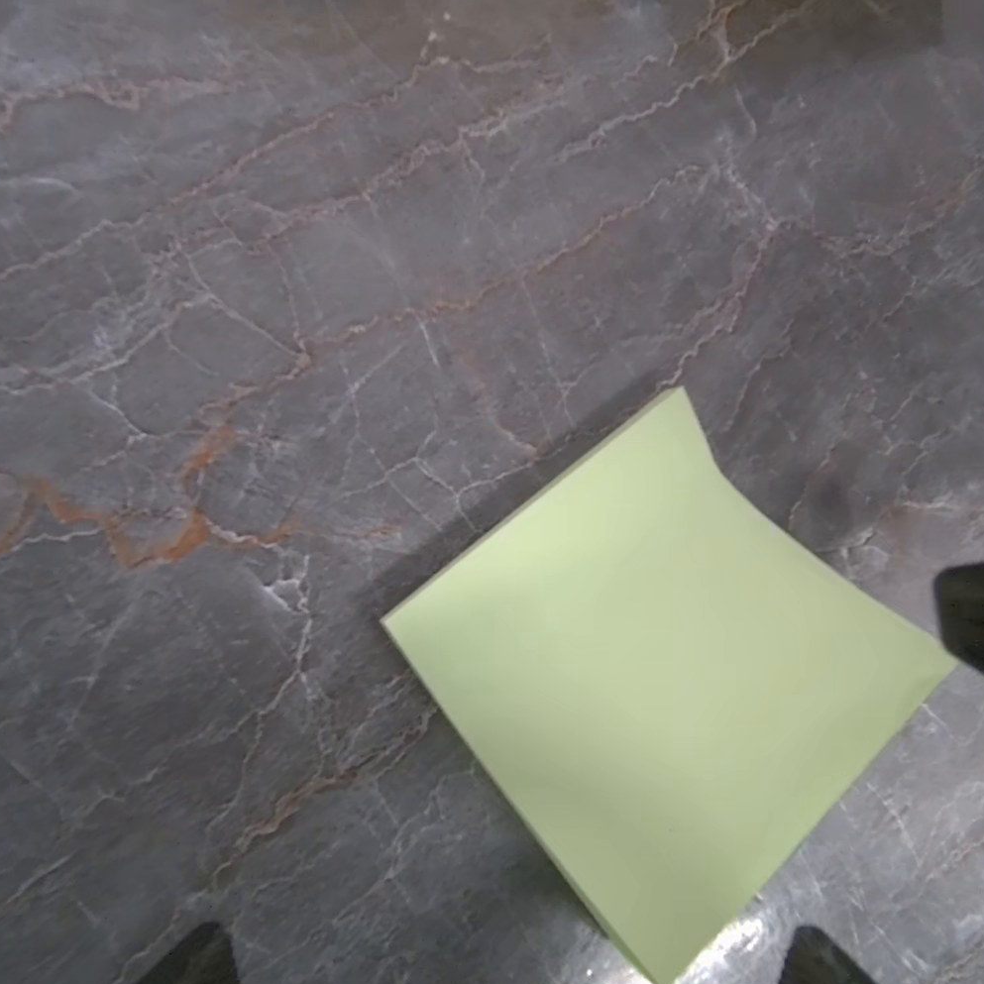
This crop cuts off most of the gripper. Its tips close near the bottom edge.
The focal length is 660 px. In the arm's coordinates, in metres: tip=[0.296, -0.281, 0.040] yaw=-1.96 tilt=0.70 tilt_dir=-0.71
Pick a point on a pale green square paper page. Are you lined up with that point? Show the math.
Pale green square paper page: pixel (664, 673)
Going straight down, the gripper lands at: (457, 909)
Offset right in the picture ≈ 0.038 m
Offset up in the picture ≈ 0.040 m
Picture right, in the arm's axes = (cos(yaw), sin(yaw)) = (cos(-1.96), sin(-1.96)) = (-0.379, -0.925)
Picture up, in the arm's axes = (-sin(yaw), cos(yaw)) = (0.925, -0.379)
Move = offset right × picture right + offset up × picture up = 0.038 × (-0.379, -0.925) + 0.040 × (0.925, -0.379) = (0.023, -0.050) m
New position = tip + move = (0.296, -0.281) + (0.023, -0.050) = (0.319, -0.331) m
Distance to move = √(0.023² + (-0.050)²) = 0.055 m
Lined up (within 0.02 m)? 0.055 ≥ 0.02, so no
